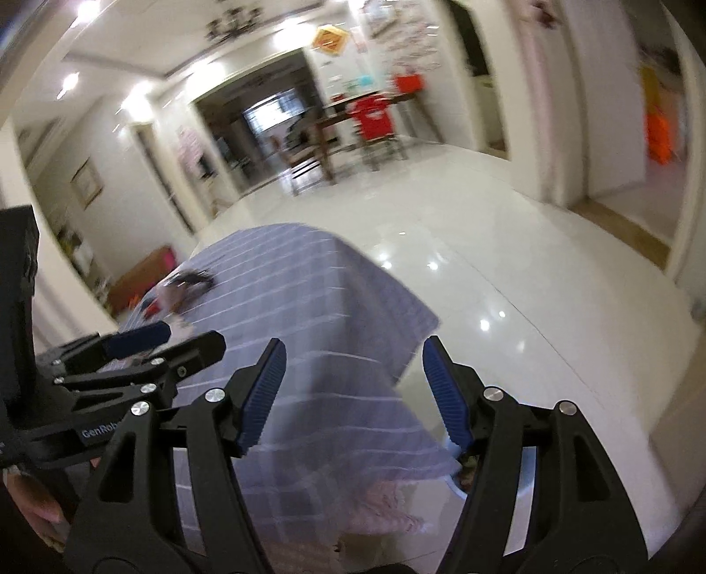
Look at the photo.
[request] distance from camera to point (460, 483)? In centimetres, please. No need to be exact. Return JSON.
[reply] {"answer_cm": 52}
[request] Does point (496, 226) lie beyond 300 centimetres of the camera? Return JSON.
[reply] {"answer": false}
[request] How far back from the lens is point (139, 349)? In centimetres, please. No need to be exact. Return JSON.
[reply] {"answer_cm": 15}
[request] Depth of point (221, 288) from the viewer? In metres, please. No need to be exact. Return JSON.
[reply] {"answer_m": 0.36}
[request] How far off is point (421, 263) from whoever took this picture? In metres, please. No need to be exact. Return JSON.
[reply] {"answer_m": 1.35}
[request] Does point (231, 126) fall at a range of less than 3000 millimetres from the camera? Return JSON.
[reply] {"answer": false}
